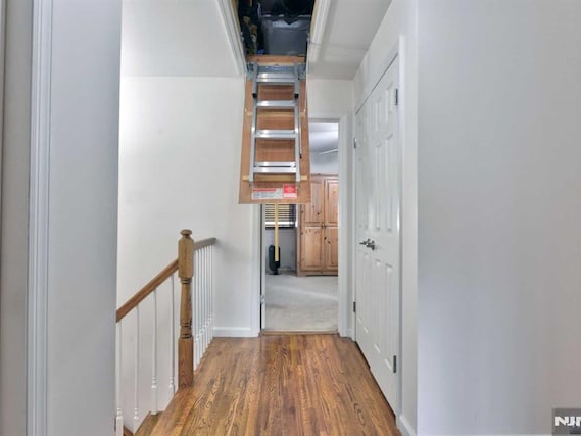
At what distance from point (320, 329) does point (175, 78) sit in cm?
277

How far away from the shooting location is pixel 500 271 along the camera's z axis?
149 centimetres

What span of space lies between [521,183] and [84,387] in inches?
72.7

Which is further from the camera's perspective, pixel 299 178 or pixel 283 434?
pixel 299 178

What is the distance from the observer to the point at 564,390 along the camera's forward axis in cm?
148

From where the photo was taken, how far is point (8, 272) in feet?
2.04

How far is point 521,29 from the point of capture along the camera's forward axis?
150 cm

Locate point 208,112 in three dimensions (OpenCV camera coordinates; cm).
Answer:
(-76, -97, 293)

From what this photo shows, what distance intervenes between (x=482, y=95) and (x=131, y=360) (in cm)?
323

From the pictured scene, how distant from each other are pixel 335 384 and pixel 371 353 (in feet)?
1.21

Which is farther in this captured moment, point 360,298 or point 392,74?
point 360,298

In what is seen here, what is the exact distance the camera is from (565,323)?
149 centimetres

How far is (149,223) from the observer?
2.91 meters

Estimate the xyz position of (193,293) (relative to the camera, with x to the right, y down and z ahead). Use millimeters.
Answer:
(-752, 587, 2454)

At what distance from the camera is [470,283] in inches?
58.6

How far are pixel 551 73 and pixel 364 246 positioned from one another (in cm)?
154

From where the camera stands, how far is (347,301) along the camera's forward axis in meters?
2.93

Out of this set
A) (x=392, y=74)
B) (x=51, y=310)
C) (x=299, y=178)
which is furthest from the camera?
(x=299, y=178)

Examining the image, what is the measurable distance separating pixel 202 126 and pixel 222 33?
0.91 m

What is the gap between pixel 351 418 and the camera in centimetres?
175

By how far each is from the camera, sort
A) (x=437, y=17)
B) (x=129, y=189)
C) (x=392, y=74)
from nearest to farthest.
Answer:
(x=437, y=17), (x=392, y=74), (x=129, y=189)

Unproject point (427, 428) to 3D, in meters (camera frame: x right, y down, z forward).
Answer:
(0.63, 0.97, 1.45)

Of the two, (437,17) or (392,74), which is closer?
(437,17)
